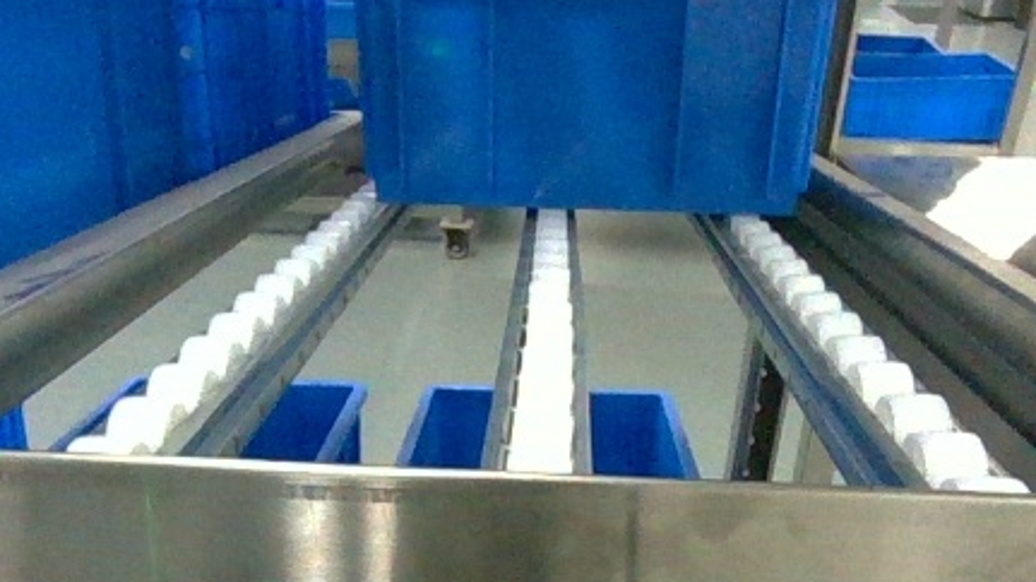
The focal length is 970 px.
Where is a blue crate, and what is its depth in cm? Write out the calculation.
Pixel: (554, 85)
Endpoints: (364, 87), (820, 87)
Span in pixels = 820 - 364 = 456 px
Physical span: about 31.9 cm
Depth = focal length * physical span / span in pixels = 970 * 31.9 / 456 = 67.9 cm
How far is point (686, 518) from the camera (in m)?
0.25
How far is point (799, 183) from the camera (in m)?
0.70
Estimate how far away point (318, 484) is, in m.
0.25
